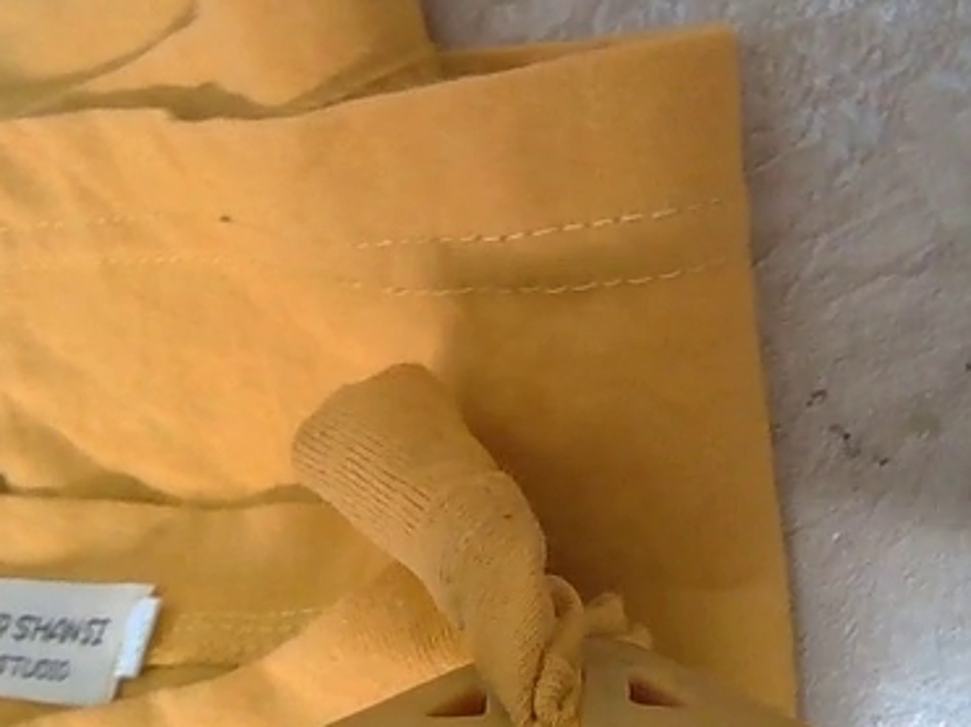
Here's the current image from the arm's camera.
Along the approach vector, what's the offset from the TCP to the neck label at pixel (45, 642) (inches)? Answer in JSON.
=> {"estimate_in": 1.6}
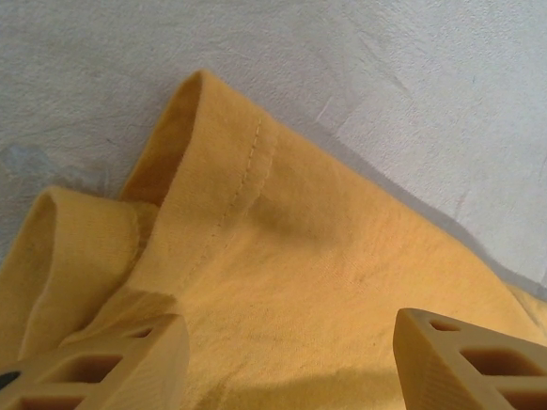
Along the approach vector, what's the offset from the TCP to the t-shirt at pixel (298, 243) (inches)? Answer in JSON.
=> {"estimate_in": 0.8}
